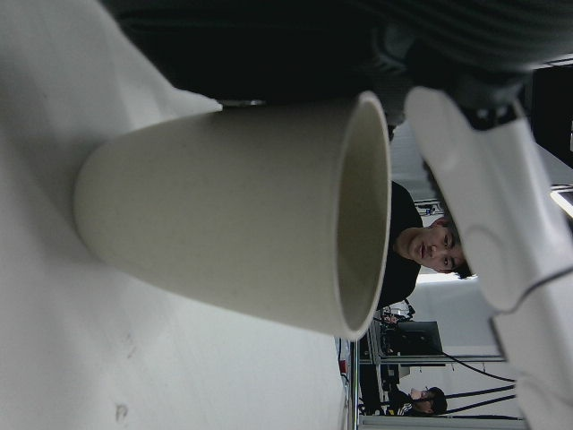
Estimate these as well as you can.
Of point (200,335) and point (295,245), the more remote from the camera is point (200,335).
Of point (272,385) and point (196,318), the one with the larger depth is point (272,385).
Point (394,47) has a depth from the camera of 7.7 cm.
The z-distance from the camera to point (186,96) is 25.1 cm.
